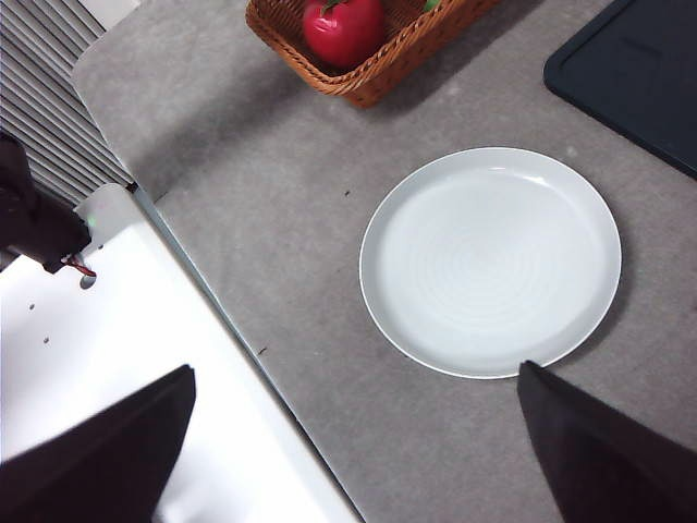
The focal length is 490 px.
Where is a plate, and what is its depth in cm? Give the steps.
Pixel: (490, 263)
Endpoints: (359, 263), (621, 263)
Apparent size = 621 - 359 = 262 px
Real size ~ 18.7 cm
Distance from the camera = focal length * real size / apparent size = 490 * 18.7 / 262 = 35.0 cm
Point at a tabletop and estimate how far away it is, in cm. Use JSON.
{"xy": [273, 196], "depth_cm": 47.6}
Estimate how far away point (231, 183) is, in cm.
50.2
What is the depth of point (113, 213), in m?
0.537
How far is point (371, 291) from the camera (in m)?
0.387
